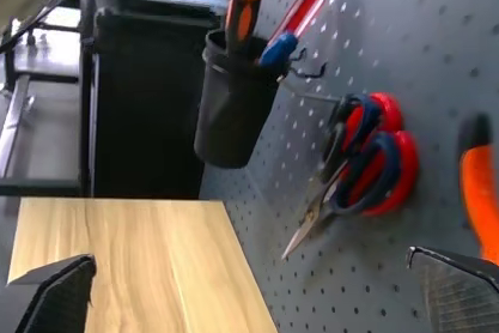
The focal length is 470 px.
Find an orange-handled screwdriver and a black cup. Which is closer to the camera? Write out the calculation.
Orange-handled screwdriver: at (244, 1), depth ≈ 36.0 cm
Black cup: at (236, 95), depth ≈ 41.9 cm
Comparison: 36.0 < 41.9
Closer to the camera: orange-handled screwdriver
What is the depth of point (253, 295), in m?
0.560
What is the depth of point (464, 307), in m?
0.086
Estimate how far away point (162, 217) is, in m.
0.662
